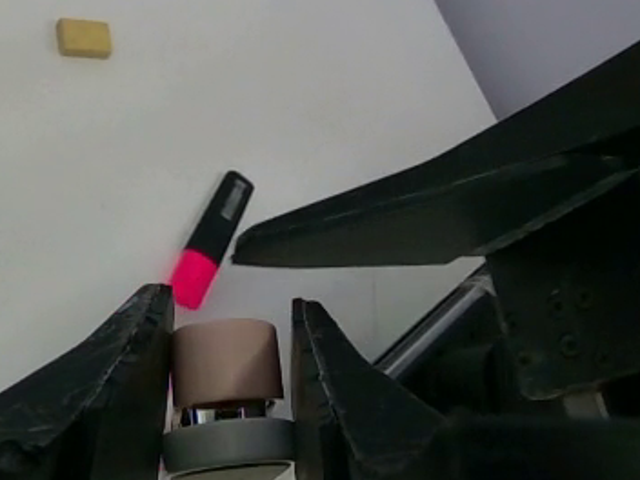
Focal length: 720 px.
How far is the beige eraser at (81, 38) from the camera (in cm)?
46.2
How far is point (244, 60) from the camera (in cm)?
54.9
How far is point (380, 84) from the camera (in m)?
0.629
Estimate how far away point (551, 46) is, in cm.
68.5
